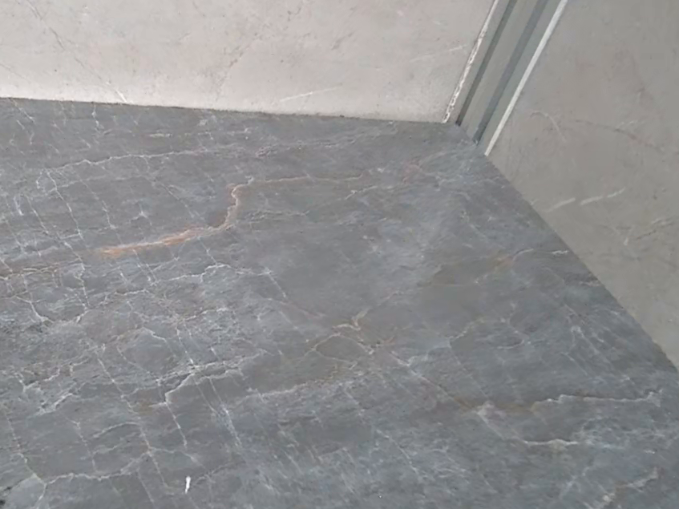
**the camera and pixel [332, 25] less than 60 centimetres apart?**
Yes.

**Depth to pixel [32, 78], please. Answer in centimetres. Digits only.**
38.2

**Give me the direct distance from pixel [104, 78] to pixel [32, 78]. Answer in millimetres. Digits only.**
53

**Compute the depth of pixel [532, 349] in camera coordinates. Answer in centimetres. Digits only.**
30.3

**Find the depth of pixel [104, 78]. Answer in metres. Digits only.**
0.401

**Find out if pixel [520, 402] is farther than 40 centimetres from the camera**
No.

